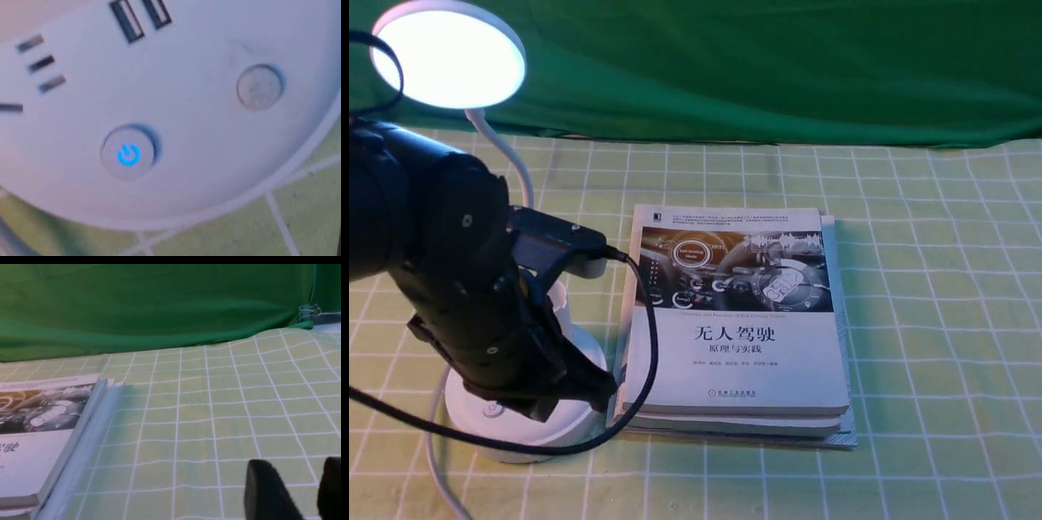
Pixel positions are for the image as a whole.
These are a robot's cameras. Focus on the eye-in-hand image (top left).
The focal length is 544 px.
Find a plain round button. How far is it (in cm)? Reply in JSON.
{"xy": [259, 86], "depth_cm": 15.4}
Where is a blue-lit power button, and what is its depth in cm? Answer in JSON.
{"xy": [128, 153], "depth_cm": 15.8}
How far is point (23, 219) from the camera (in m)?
0.19
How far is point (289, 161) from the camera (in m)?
0.17
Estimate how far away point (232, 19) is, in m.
0.15
